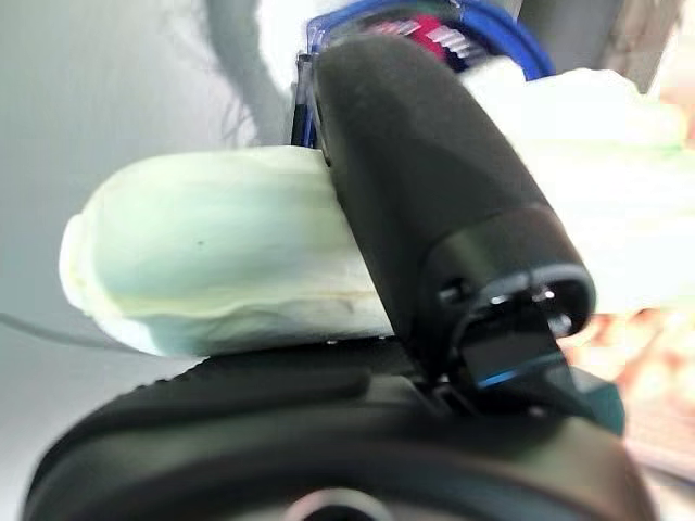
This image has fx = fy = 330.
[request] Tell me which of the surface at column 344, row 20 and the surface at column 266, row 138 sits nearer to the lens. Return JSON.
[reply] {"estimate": "surface at column 344, row 20"}
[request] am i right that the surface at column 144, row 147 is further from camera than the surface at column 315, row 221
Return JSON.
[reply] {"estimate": true}
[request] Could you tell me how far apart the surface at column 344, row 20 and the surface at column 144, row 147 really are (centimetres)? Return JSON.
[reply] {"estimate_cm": 49.3}
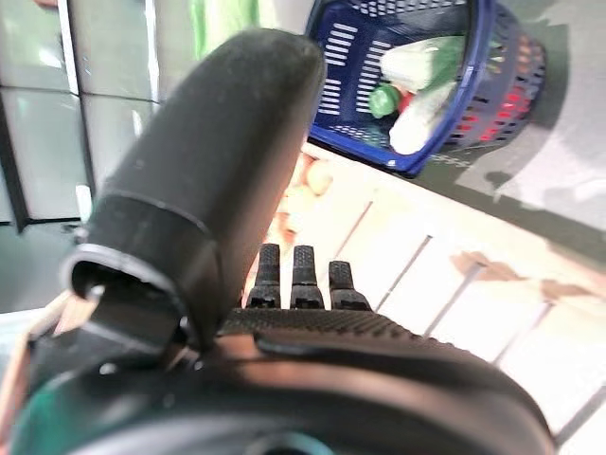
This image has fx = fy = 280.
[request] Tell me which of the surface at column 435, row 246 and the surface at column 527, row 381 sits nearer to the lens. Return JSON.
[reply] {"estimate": "surface at column 527, row 381"}
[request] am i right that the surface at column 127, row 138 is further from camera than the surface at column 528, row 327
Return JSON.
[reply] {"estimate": true}
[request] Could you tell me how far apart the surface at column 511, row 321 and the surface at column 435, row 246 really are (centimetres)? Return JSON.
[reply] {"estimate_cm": 12.0}
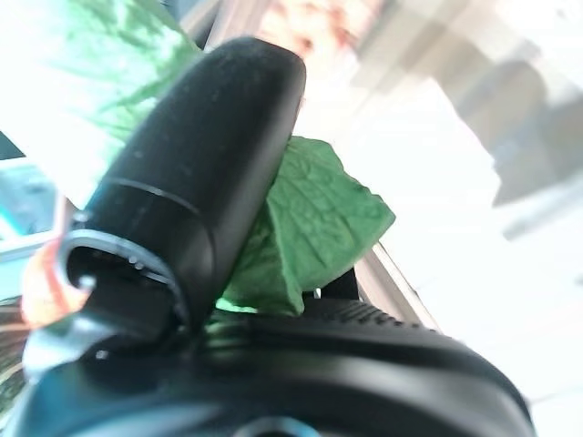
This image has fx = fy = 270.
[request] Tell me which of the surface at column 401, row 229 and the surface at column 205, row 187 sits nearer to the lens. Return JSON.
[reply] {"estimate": "surface at column 205, row 187"}
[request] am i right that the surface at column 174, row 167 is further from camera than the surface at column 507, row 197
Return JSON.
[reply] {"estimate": false}
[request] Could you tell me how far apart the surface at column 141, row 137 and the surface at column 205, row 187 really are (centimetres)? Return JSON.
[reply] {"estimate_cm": 2.0}
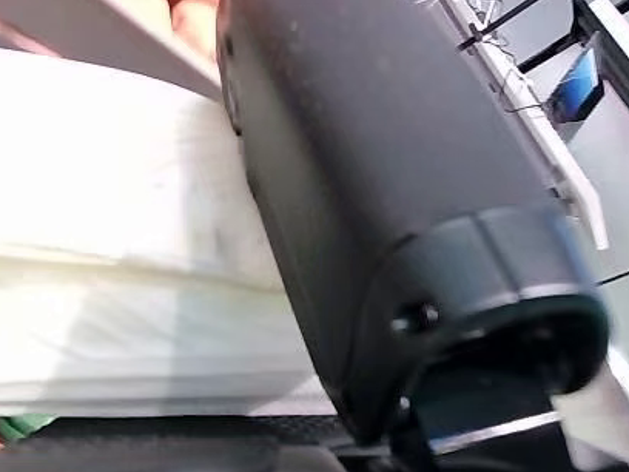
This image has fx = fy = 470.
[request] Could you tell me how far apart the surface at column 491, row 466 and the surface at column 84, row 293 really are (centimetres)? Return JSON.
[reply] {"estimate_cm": 7.2}
